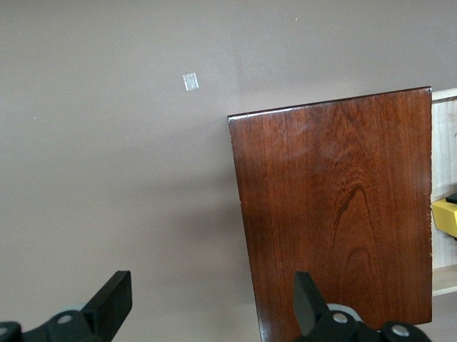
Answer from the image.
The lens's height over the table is 55.5 centimeters.
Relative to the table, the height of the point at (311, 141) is 20.9 centimeters.
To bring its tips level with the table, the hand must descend 40.6 centimeters.
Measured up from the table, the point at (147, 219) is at 0.0 centimeters.
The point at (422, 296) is 20.8 centimeters above the table.
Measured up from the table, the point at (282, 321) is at 21.0 centimeters.
